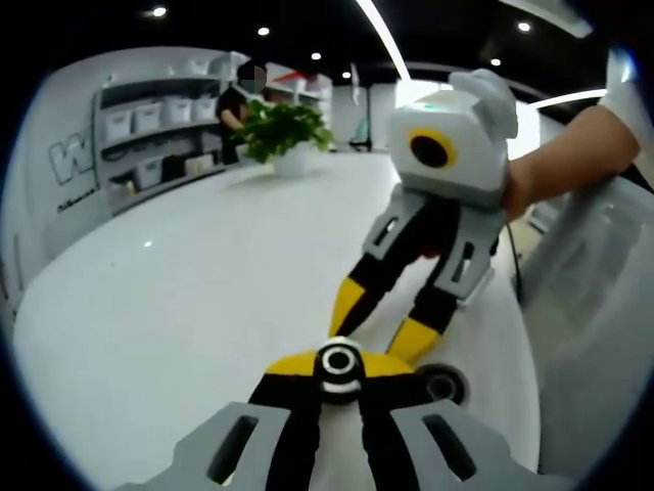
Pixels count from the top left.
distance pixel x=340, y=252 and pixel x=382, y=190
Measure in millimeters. 341
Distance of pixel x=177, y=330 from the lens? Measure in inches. 5.9
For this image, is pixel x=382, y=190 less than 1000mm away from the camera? Yes.
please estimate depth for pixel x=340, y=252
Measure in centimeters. 27.1
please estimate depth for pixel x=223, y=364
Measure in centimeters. 12.9
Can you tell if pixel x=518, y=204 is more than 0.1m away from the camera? Yes.
